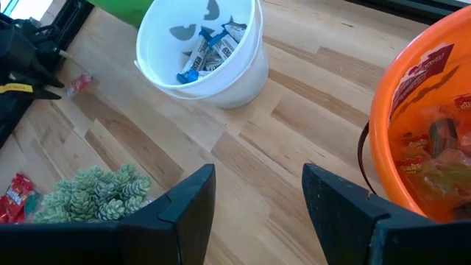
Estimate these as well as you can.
**Question:** If something struck the orange cup located at (426, 117) on its right as seen in the photo, would the orange cup located at (426, 117) move toward the edge or the middle of the frame?
1) the edge
2) the middle
**Answer:** 2)

**Question:** With the photo rotated by two full turns, is the orange cup located at (426, 117) to the left or right of the white cup located at (202, 48)?
1) right
2) left
**Answer:** 1)

**Question:** If y counts upward from the bottom of the image, does min(y of the white cup located at (202, 48), y of the orange cup located at (426, 117)) equal the y of the white cup located at (202, 48)?
1) no
2) yes
**Answer:** 1)

